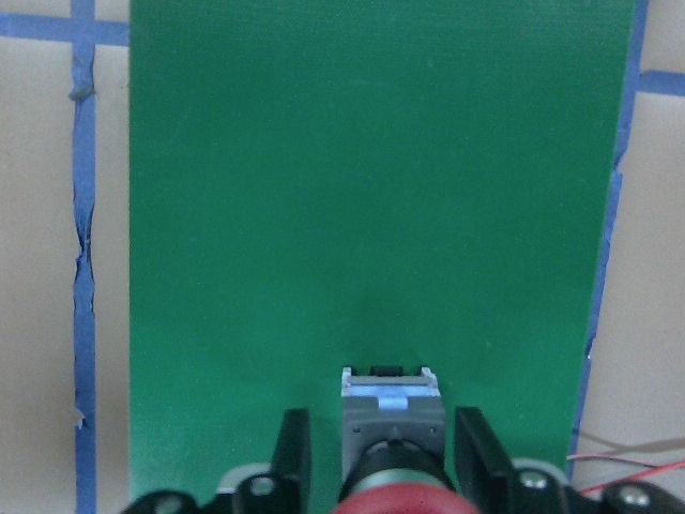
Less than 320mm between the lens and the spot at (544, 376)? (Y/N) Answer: Y
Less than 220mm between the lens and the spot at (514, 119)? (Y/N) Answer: Y
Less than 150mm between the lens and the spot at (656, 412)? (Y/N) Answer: N
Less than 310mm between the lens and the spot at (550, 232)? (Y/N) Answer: Y
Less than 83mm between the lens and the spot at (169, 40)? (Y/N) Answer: N
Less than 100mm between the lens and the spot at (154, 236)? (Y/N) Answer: N
